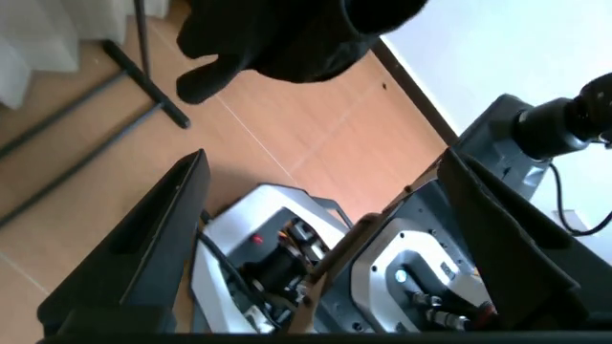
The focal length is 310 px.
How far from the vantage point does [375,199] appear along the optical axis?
4.856ft

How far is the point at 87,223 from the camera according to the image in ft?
3.33

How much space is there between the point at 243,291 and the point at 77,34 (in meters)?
1.02

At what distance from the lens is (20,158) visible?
3.203 feet

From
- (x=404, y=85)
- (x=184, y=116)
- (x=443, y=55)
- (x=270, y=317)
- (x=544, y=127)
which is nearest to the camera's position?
(x=544, y=127)

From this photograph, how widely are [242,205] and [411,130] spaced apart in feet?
3.49

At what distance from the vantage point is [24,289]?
92.1cm

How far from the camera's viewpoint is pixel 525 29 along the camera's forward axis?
3.869ft

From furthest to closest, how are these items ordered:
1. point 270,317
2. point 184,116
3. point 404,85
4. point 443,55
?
1. point 404,85
2. point 443,55
3. point 184,116
4. point 270,317

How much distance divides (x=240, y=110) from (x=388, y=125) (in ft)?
2.49

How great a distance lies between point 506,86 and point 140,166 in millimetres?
1540

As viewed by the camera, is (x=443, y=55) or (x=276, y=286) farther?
(x=443, y=55)

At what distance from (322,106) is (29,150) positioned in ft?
3.60

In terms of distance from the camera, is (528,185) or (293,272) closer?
(528,185)

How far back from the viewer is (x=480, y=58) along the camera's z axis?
4.445ft

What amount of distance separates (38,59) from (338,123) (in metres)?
1.11

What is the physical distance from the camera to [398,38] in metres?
1.53

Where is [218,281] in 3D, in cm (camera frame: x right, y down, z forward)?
(-24.5, 32.1, 91.1)

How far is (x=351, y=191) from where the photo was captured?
4.714 ft

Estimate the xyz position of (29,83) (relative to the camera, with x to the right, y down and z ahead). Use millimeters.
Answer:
(-889, -286, 1014)

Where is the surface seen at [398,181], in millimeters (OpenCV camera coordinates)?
(473, 48, 1553)

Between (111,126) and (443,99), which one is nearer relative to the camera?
(111,126)

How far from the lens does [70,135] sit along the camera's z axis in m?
1.04
